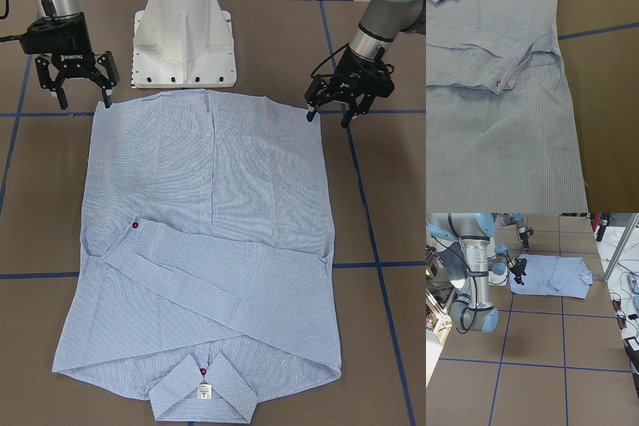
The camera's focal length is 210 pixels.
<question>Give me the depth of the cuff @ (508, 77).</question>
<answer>35.7 centimetres</answer>
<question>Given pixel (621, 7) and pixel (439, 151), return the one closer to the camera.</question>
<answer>pixel (439, 151)</answer>
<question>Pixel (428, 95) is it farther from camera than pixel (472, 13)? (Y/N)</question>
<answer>N</answer>
